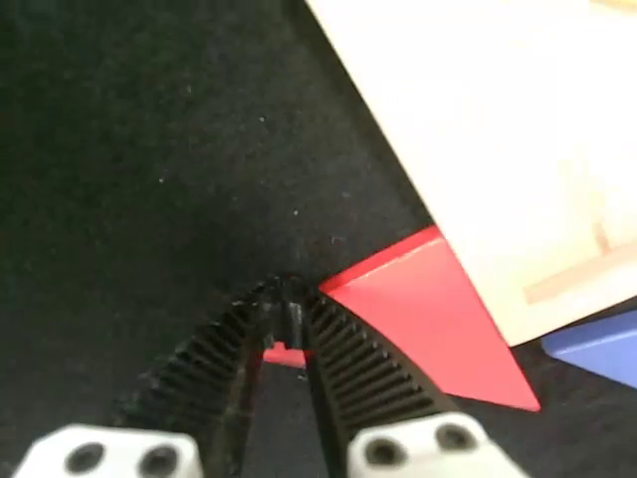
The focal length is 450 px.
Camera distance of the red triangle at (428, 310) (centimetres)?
Close to 12 cm.

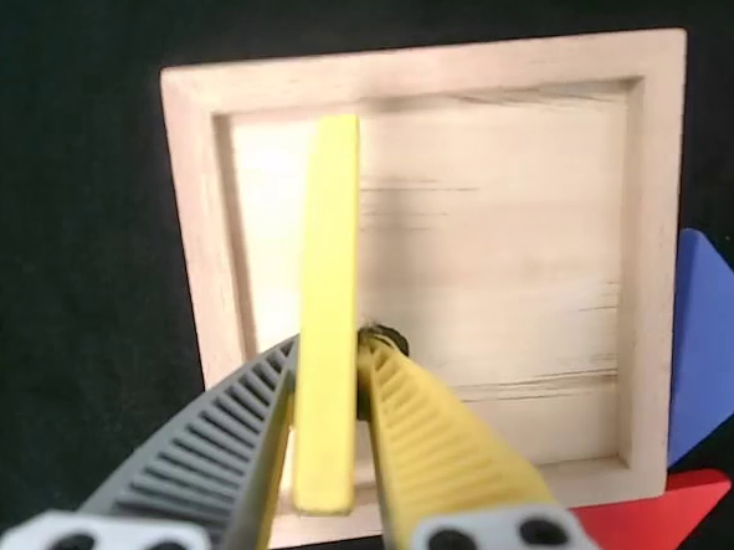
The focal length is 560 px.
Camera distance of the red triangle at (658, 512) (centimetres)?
Close to 17 cm.

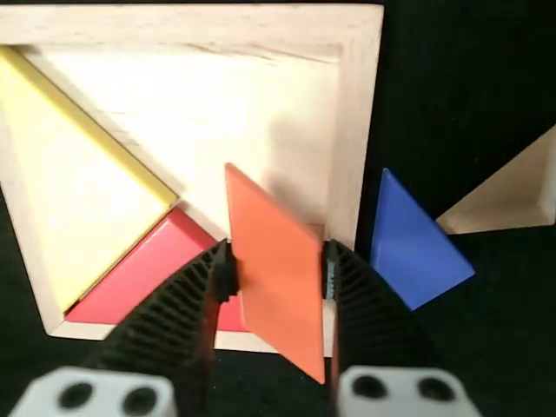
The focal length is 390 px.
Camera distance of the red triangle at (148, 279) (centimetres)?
Close to 14 cm.

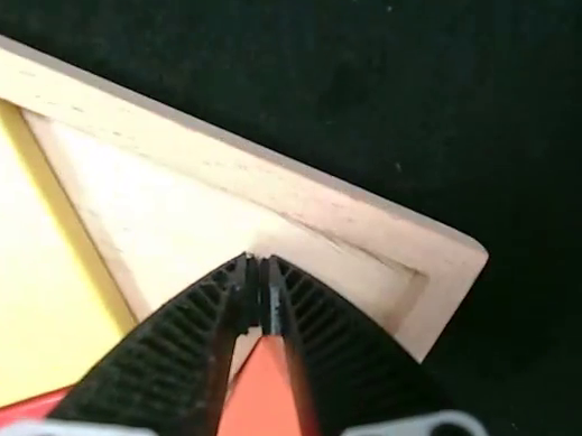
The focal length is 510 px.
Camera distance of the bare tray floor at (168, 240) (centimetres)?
Close to 12 cm.

